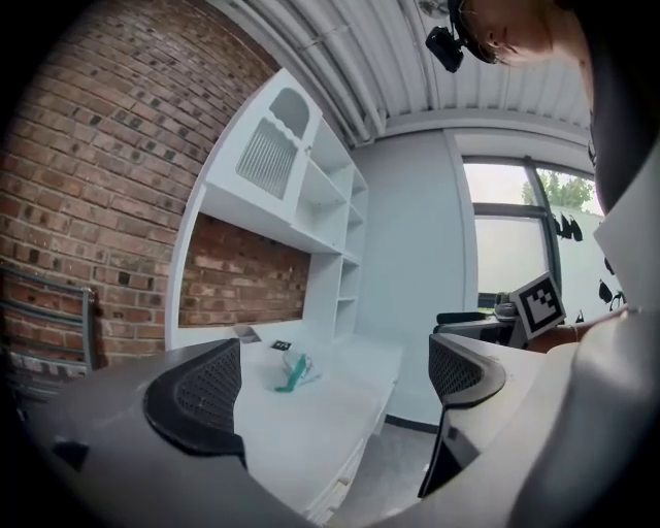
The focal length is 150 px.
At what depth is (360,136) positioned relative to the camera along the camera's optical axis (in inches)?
51.25

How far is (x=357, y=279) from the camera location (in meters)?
1.10

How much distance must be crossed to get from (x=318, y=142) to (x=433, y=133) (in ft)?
4.35

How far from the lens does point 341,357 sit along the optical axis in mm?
653

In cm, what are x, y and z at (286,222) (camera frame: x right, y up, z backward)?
(-16.5, 14.0, -51.0)

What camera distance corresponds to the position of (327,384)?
1.410ft

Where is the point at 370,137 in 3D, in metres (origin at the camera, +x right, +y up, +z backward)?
(0.364, 1.274, -1.314)

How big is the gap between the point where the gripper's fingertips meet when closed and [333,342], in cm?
81.8

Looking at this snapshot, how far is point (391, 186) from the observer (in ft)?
4.15

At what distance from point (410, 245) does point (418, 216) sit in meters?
0.26

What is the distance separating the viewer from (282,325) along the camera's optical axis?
2.595 ft

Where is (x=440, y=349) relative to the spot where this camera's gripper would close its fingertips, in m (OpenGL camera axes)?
(0.066, -0.006, 0.022)

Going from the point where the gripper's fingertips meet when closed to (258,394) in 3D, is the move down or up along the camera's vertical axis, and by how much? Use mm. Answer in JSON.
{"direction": "down", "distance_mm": 294}

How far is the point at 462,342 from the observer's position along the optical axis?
0.08 metres

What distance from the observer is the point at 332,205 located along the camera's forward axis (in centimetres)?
95.8

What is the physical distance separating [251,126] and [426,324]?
1352 mm

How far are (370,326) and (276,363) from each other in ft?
2.55

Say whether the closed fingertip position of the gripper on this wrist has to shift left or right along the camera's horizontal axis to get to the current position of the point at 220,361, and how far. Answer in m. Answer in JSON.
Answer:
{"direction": "left", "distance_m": 0.074}

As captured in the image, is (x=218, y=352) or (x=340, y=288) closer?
(x=218, y=352)

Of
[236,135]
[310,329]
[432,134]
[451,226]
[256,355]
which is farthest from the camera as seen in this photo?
[432,134]

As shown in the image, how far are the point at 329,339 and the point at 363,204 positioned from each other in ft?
3.28

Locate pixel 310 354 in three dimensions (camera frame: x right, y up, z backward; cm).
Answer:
(-10.6, -40.6, -63.4)

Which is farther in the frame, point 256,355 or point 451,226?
point 451,226

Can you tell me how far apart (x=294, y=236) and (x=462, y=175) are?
1435mm

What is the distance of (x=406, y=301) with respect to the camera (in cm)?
103.4

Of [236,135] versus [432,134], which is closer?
[236,135]

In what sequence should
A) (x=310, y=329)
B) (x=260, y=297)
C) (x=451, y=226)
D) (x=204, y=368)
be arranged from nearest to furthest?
(x=204, y=368) < (x=260, y=297) < (x=310, y=329) < (x=451, y=226)
